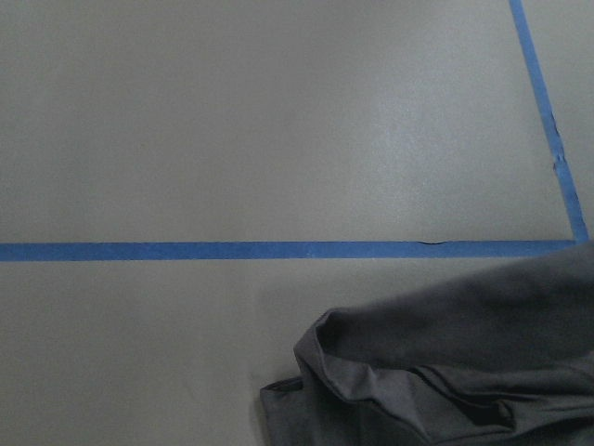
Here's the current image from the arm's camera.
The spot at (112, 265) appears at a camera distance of 24cm.
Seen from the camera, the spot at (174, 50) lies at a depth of 29cm.
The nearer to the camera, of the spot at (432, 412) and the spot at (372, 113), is the spot at (432, 412).
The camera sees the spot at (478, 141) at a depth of 28cm.
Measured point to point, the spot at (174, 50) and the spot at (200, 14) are 3cm apart.
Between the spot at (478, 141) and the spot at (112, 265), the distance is 24cm.
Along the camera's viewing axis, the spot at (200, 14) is 30cm out.
